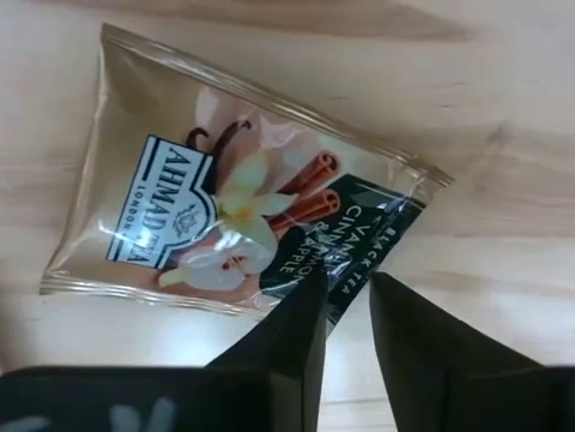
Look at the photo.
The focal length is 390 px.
What distance is there between the silvery tea sachet located at (240, 198) and the surface at (358, 330)?
A) 20 millimeters B) 65 millimeters C) 29 millimeters D) 44 millimeters
B
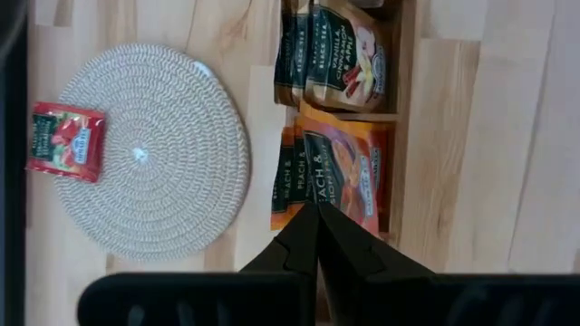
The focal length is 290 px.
What distance is there between the round woven mat located at (149, 148) and the surface at (119, 103)?
A) 24 millimeters B) 12 millimeters C) 50 millimeters D) 6 millimeters
C
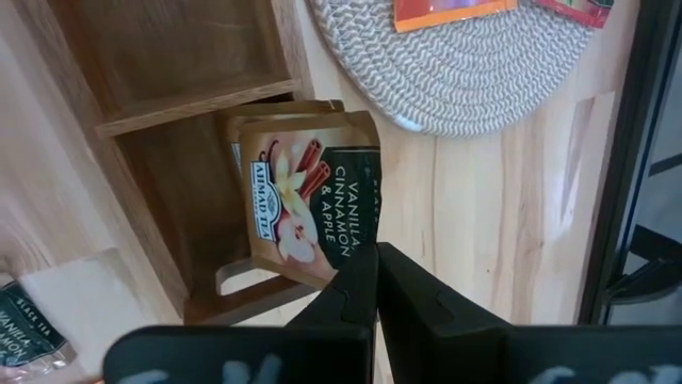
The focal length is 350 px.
What distance is there between the surface at (322, 159) and the round pale woven mat located at (469, 64)?
A) 69 millimeters B) 131 millimeters
B
